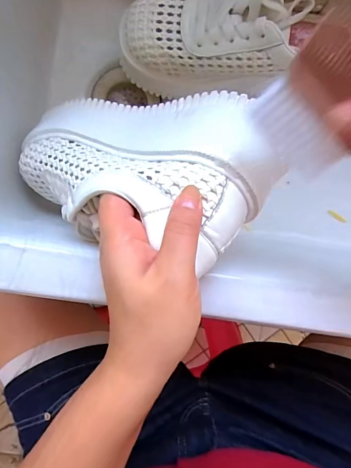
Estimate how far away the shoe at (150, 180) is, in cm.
26.0
